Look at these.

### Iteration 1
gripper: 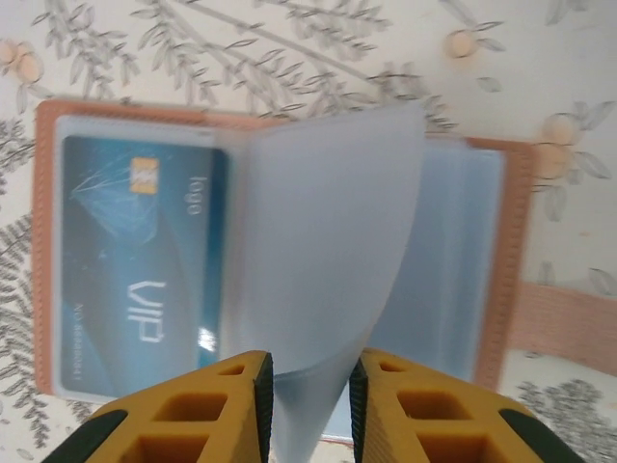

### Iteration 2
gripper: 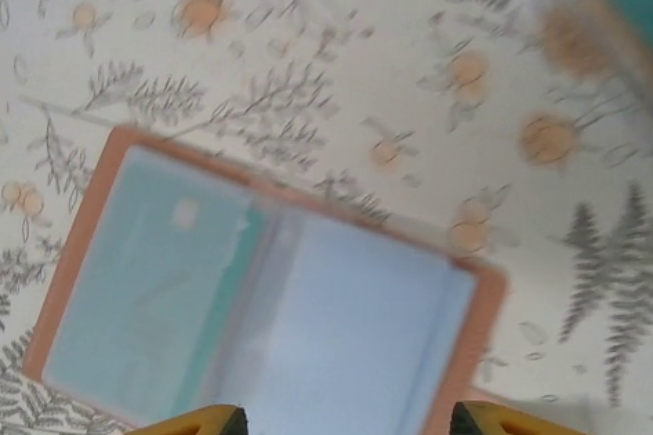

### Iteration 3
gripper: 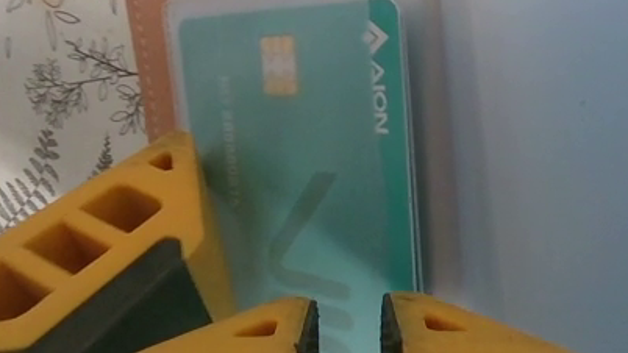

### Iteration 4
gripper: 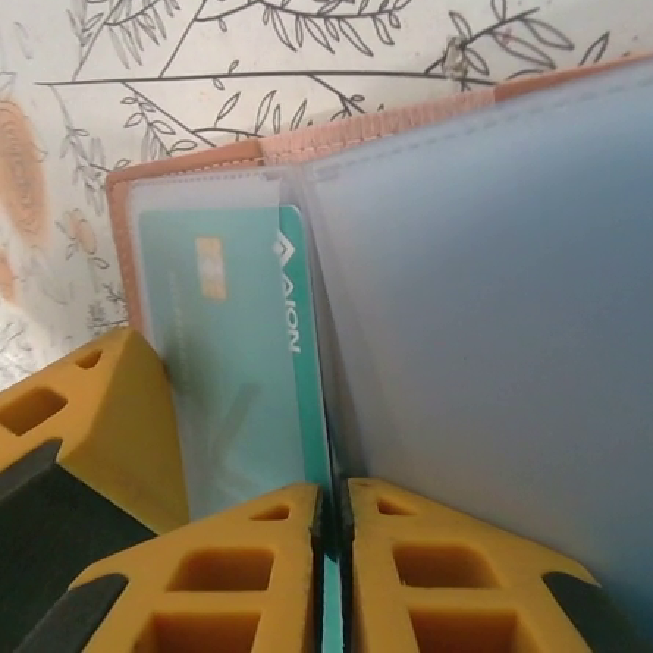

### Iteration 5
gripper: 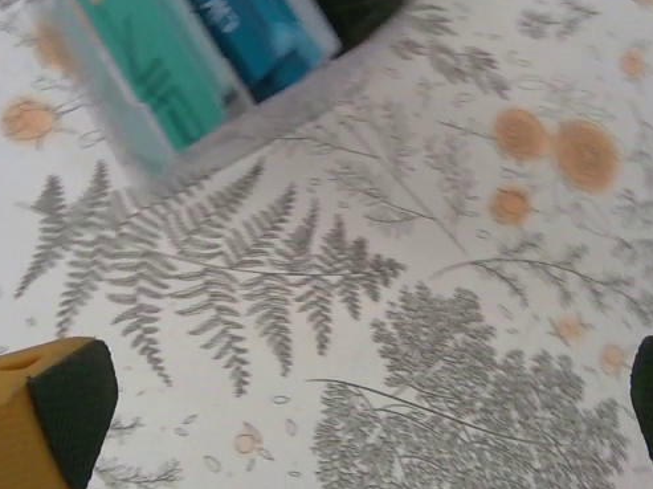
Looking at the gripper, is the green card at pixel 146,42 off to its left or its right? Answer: Left, as far as I can tell.
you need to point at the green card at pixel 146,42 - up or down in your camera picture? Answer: Up.
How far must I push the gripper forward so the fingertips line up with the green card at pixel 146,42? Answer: 13 centimeters.
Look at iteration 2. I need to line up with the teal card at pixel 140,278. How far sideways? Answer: Around 8 centimeters to the left.
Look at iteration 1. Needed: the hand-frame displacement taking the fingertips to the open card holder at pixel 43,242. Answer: 10 centimeters to the left, 1 centimeter up and 5 centimeters forward in the gripper frame.
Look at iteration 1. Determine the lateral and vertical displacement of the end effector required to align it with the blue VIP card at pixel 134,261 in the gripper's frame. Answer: Move the gripper 6 centimeters to the left and 1 centimeter up.
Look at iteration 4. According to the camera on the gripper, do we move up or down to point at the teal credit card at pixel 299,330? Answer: In the picture, up.
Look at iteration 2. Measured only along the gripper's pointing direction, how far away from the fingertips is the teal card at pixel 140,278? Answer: 11 centimeters more.
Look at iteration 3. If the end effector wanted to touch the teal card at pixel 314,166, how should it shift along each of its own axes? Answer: 1 centimeter to the left, 1 centimeter up and 3 centimeters forward from the fingertips.
